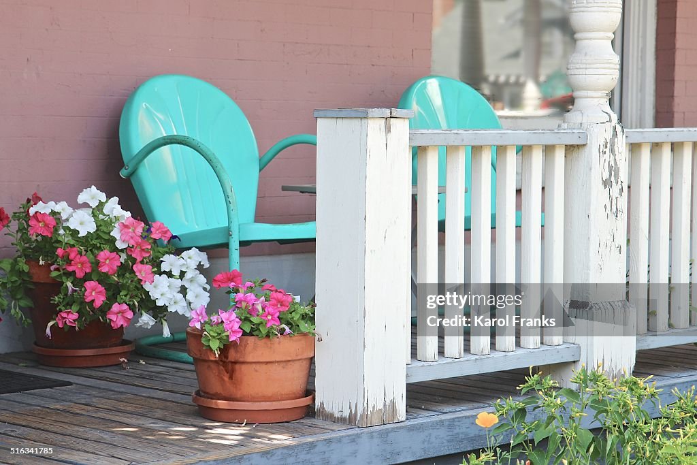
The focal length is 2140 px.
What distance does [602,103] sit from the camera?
6086 mm

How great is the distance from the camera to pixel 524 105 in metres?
10.2

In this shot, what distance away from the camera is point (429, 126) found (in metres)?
8.48

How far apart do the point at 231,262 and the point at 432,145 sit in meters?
1.30

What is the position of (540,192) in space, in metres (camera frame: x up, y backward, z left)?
(0.11, -5.97, -0.54)

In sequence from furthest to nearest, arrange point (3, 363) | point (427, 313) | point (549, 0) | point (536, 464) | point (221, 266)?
point (549, 0)
point (221, 266)
point (3, 363)
point (427, 313)
point (536, 464)

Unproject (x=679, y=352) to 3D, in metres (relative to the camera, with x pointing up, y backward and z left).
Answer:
(-0.43, -7.68, -1.19)

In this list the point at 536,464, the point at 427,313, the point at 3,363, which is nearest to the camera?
the point at 536,464

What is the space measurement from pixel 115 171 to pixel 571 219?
2.01 m

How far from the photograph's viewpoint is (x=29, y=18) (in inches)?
274

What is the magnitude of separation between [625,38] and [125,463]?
683 cm

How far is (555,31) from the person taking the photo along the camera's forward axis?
10.4 metres

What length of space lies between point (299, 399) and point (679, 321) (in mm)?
1916

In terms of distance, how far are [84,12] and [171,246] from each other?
933 millimetres

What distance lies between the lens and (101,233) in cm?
657

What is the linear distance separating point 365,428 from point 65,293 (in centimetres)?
169

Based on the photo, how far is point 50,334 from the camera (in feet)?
21.7

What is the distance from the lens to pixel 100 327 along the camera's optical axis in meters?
6.69

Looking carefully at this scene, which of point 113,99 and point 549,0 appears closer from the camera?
point 113,99

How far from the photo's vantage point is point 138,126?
7.07 meters

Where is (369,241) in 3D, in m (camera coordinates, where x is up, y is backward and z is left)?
(-0.02, -5.02, -0.05)

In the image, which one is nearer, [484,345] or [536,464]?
[536,464]

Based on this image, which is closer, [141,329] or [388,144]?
[388,144]
